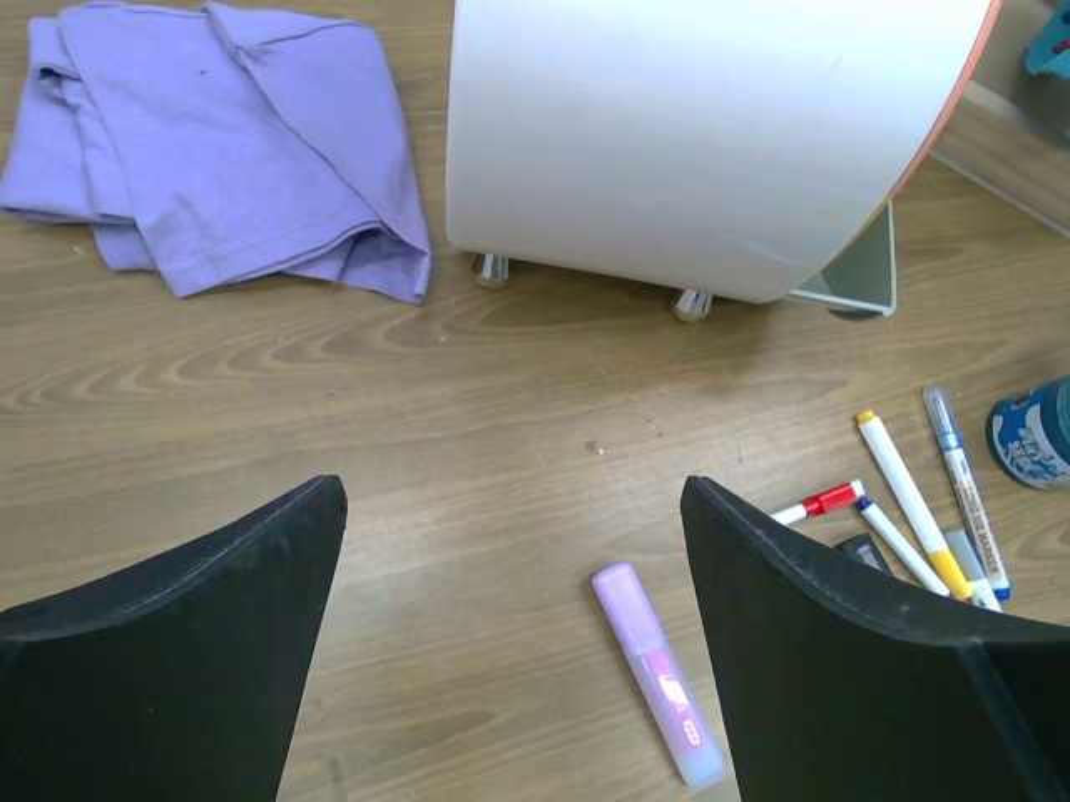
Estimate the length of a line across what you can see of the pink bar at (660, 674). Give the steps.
Real size ≈ 2.2 cm
Edge pixels: (639, 685), (678, 667)
Size in pixels = sqrt((678 - 639)^2 + (685 - 667)^2) = 43 px
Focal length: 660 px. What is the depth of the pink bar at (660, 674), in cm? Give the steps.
Distance from the camera = focal length * real size / size in pixels = 660 * 2.2 / 43 = 33.8 cm
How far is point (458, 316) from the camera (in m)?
0.392
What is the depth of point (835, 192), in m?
0.245
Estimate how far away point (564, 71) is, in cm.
21.7
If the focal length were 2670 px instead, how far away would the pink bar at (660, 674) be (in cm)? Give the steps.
Distance from the camera = focal length * real size / size in pixels = 2670 * 2.2 / 43 = 136.6 cm
